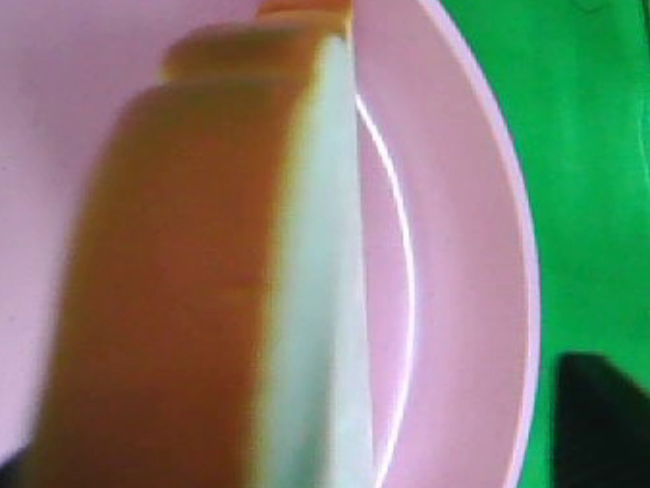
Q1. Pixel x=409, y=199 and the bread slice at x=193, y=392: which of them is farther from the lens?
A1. pixel x=409, y=199

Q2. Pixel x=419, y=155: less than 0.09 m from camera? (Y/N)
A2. N

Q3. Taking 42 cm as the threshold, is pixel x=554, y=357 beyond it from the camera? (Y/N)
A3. N

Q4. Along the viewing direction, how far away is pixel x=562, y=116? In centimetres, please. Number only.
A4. 23.4

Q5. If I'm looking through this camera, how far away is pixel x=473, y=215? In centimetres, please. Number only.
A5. 20.1

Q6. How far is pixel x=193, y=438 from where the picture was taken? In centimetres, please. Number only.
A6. 6.5

